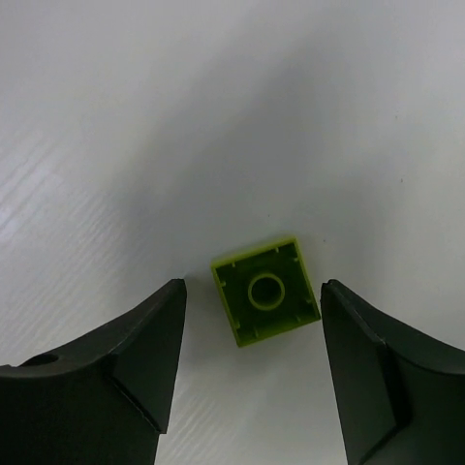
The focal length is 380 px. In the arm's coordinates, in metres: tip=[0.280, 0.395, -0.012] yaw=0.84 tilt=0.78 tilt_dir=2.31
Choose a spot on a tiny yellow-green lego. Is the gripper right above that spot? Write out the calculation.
Tiny yellow-green lego: at (263, 283)
Going straight down, the gripper lands at: (251, 292)
Offset right in the image ≈ 0.004 m
Offset up in the image ≈ 0.005 m
Image right, in the arm's axes = (cos(yaw), sin(yaw)) = (cos(0.84), sin(0.84)) = (0.667, 0.745)
Image up, in the arm's axes = (-sin(yaw), cos(yaw)) = (-0.745, 0.667)
Move = offset right × image right + offset up × image up = 0.004 × (0.667, 0.745) + 0.005 × (-0.745, 0.667) = (-0.001, 0.006) m
Goal = tip + move = (0.280, 0.395) + (-0.001, 0.006) = (0.279, 0.401) m
Distance to move = √((-0.001)² + 0.006²) = 0.006 m
Lined up (within 0.02 m)? 0.006 < 0.02, so yes
